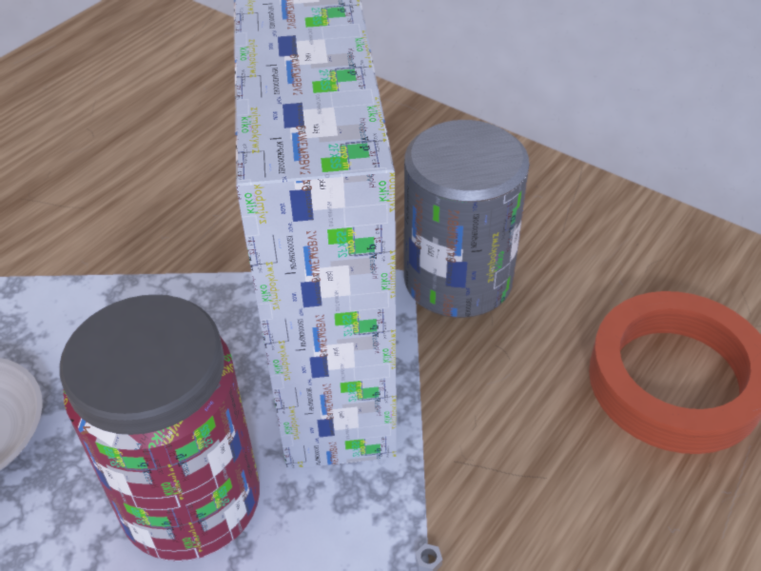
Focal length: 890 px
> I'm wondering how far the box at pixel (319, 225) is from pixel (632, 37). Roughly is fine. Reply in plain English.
The distance is about 1.73m.
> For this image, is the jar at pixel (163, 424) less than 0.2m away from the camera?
no
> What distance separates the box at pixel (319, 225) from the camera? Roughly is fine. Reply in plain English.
That's 0.37m.
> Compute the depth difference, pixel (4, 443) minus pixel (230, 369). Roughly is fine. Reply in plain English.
It's 0.10m farther away.
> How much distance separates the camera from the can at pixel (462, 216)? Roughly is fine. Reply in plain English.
The camera is 0.52m from the can at pixel (462, 216).
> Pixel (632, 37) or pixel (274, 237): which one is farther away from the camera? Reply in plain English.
That would be pixel (632, 37).
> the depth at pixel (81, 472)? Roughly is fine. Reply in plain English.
That's 0.51m.
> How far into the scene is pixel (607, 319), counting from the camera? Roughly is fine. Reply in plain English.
The camera is 0.55m from pixel (607, 319).
